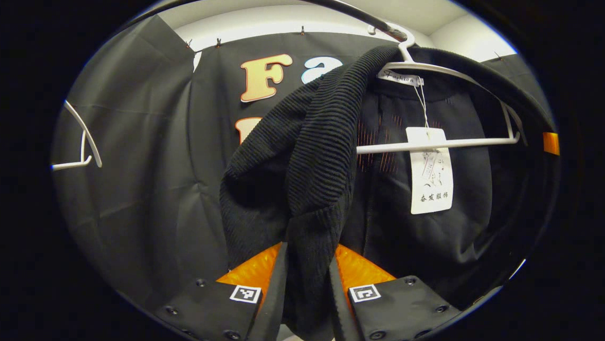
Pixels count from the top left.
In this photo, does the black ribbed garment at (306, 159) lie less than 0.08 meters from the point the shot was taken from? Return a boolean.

False

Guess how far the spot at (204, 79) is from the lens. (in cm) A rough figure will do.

About 85 centimeters

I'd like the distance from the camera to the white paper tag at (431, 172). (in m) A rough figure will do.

About 0.14 meters

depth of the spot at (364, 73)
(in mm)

About 109 millimeters

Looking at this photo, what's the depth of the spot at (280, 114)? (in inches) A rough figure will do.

About 6 inches

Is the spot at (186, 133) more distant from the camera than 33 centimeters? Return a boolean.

True

